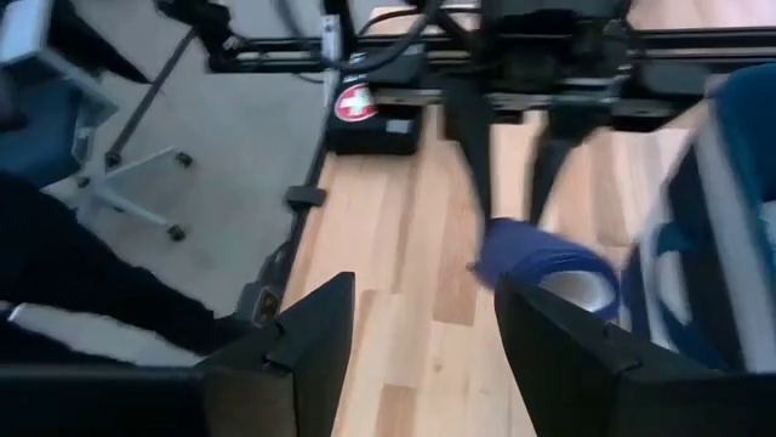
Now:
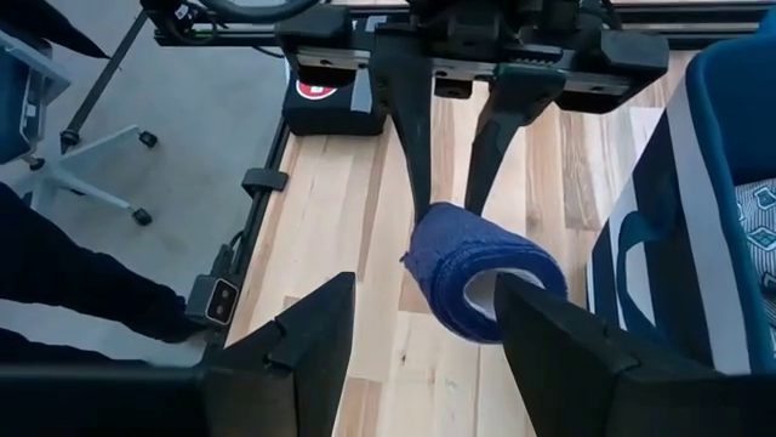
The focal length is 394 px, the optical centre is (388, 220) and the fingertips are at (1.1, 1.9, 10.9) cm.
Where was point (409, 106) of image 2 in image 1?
[476, 135]
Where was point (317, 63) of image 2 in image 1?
[391, 102]
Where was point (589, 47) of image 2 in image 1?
[633, 79]
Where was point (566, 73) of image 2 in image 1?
[613, 100]
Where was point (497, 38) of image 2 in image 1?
[553, 75]
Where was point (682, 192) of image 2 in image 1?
[711, 206]
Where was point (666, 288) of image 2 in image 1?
[699, 294]
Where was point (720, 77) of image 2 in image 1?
[748, 100]
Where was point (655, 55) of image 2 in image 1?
[693, 83]
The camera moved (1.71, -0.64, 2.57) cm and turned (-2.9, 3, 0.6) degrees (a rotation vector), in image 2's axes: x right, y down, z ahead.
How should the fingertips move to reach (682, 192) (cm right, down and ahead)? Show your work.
Match in image 1: (711, 206)
Lens distortion: small
Without the rotation = (711, 206) rotated by (2.9, -3, -0.6) degrees = (679, 184)
Parallax in y = 184 - 192 = -8 px, too small to triangulate
Estimated depth ≈ 21.4 cm
Right of the camera ≈ 16.2 cm
Down from the camera ≈ -1.5 cm
From the fingertips = (right, down, depth) - fingertips = (16.2, -1.5, 21.4) - (1.1, 1.9, 10.9) = (15.1, -3.4, 10.5) cm
Would the fingertips close on that exact spot? no
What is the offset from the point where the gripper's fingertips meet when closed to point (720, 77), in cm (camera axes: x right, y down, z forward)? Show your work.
Match in image 1: (748, 100)
Lens distortion: small
Without the rotation = (748, 100) rotated by (2.9, -3, -0.6) degrees = (716, 80)
Parallax in x = 716 - 720 = -4 px, too small to triangulate
Estimated depth ≈ 22.2 cm
Right of the camera ≈ 19.0 cm
Down from the camera ≈ -8.2 cm
From the fingertips = (right, down, depth) - fingertips = (19.0, -8.2, 22.2) - (1.1, 1.9, 10.9) = (17.9, -10.1, 11.3) cm
Would the fingertips close on that exact spot? no
